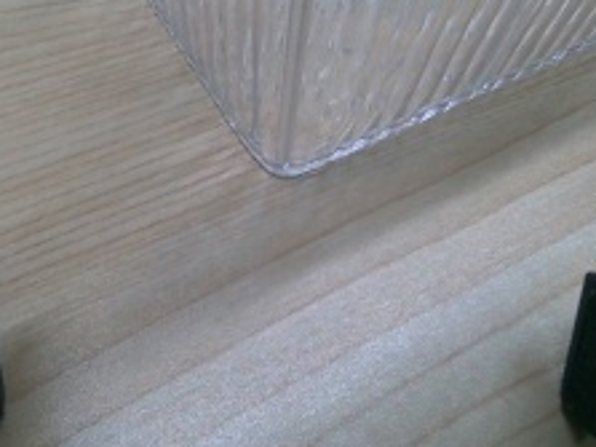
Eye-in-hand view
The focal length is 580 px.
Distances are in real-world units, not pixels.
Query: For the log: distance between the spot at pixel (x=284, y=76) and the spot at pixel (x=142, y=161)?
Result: The direct distance between the spot at pixel (x=284, y=76) and the spot at pixel (x=142, y=161) works out to 3.8 cm.
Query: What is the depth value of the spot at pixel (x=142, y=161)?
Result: The distance between the lens and the spot at pixel (x=142, y=161) is 12.1 cm.
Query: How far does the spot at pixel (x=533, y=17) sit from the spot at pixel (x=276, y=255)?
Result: The distance from the spot at pixel (x=276, y=255) to the spot at pixel (x=533, y=17) is 7.0 cm.
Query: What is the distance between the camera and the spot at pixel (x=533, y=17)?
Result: In camera coordinates, the spot at pixel (x=533, y=17) has a depth of 12.5 cm.
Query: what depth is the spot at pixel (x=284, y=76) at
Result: In camera coordinates, the spot at pixel (x=284, y=76) has a depth of 10.1 cm.
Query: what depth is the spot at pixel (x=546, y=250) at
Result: The distance from the camera to the spot at pixel (x=546, y=250) is 12.2 cm.
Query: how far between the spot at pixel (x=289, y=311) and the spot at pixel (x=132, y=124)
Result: Taking depth into account, the spot at pixel (x=289, y=311) and the spot at pixel (x=132, y=124) are 5.4 cm apart.
